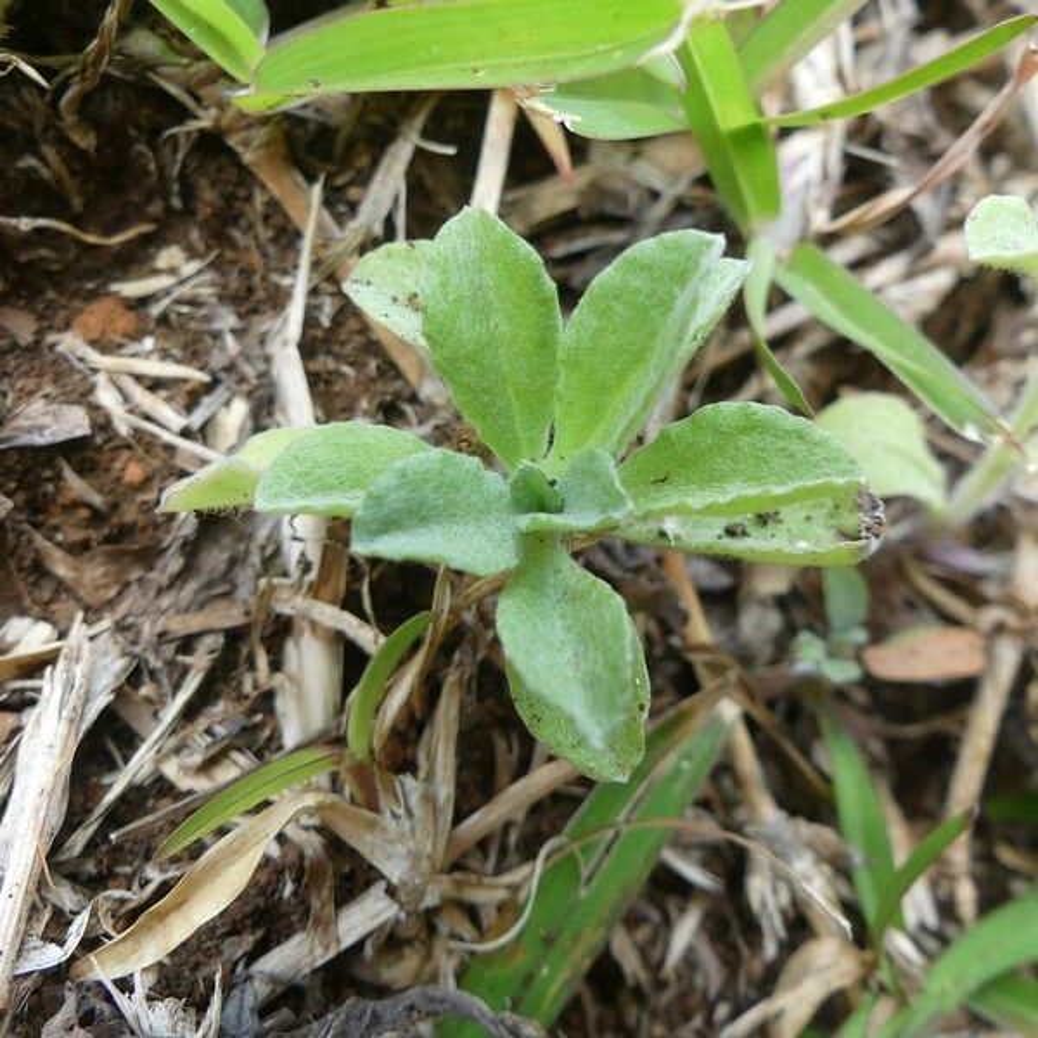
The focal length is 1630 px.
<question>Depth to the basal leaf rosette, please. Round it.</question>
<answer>It's roughly 6 inches from the lens.</answer>
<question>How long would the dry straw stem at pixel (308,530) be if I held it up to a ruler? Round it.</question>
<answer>2 inches.</answer>
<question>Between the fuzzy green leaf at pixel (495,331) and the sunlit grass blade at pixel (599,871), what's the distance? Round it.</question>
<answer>~2 inches</answer>
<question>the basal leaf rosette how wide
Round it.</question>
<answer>2 inches wide.</answer>
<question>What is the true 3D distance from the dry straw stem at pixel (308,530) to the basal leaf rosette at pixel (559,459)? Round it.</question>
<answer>Just about 1 inch.</answer>
